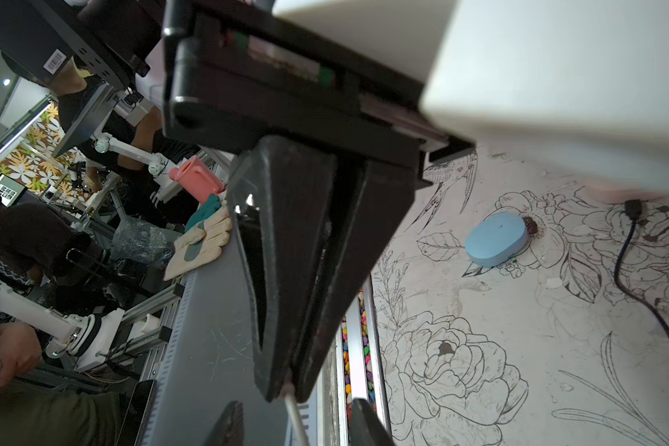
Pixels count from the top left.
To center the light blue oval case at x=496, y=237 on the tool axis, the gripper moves 20.8 centimeters right and 4.0 centimeters down.
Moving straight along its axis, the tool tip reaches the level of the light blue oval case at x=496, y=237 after 22.1 centimeters.
